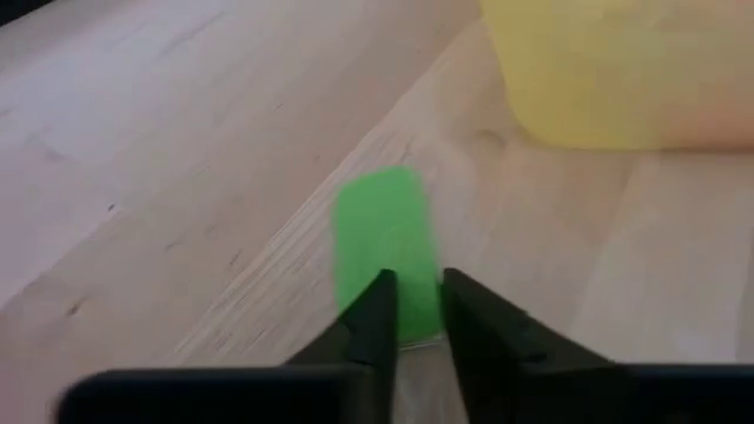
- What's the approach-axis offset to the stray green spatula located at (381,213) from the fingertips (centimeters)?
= 0.9
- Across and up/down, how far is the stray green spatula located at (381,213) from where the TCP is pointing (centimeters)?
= left: 1.0, up: 1.8
